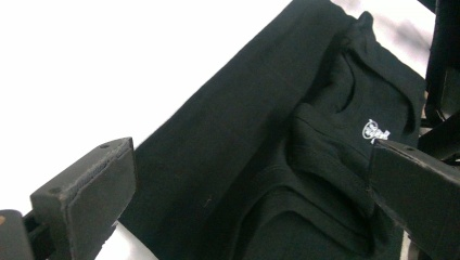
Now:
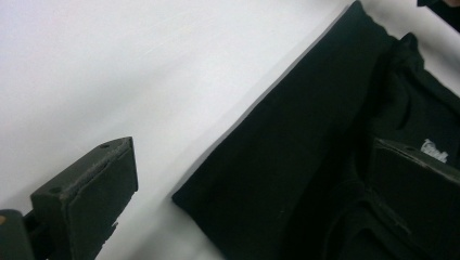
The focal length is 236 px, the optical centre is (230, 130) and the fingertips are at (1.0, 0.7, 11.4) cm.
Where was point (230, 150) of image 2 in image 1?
[157, 144]
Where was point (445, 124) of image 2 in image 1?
[389, 102]
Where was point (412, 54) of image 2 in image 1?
[359, 35]
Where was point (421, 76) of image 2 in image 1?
[368, 56]
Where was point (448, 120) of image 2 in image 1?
[393, 99]
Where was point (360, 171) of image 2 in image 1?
[288, 157]
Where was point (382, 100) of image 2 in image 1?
[325, 83]
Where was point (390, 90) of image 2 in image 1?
[333, 73]
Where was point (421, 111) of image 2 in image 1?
[365, 91]
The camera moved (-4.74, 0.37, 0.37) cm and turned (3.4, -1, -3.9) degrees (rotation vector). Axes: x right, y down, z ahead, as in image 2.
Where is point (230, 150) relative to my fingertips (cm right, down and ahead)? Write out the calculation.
Same point in image 1: (157, 144)
Lens distortion: small
With the camera's turn undone = (157, 144) rotated by (-3.4, 1, 3.9) degrees = (160, 153)
Disparity in x = 160 - 230 = -70 px
Pixels from centre = 160 - 230 = -70 px
Depth = (focal length · move right - pixels from centre · move ahead) / disparity = (236 · (-4.74) - (-70) · 0.37) / (-70) = (-1118.64 - (-25.9)) / (-70) = -1092.74 / (-70) = 15.6 cm
Right of the camera = (x - centre x) · depth / focal length = (230 - 230) · 15.6 / 236 = 0.0 cm
Down from the camera = (y - centre y) · depth / focal length = (150 - 130) · 15.6 / 236 = 1.3 cm
Offset = (right, down, depth) - fingertips = (0.0, 1.3, 15.6) - (1.0, 0.7, 11.4) = (-1.0, 0.6, 4.2) cm
Between the fingers? no
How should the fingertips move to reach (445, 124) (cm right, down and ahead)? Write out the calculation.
Same point in image 1: (389, 102)
Lens distortion: small
With the camera's turn undone = (389, 102) rotated by (-3.4, 1, 3.9) degrees = (395, 127)
Disparity in x = 395 - 445 = -50 px
Pixels from centre = 395 - 230 = 165 px
Depth = (focal length · move right - pixels from centre · move ahead) / disparity = (236 · (-4.74) - 165 · 0.37) / (-50) = (-1118.64 - 61.05) / (-50) = -1179.69 / (-50) = 23.6 cm
Right of the camera ≈ 21.7 cm
Down from the camera ≈ -0.6 cm
Offset = (right, down, depth) - fingertips = (21.7, -0.6, 23.6) - (1.0, 0.7, 11.4) = (20.7, -1.3, 12.2) cm
Between the fingers? no
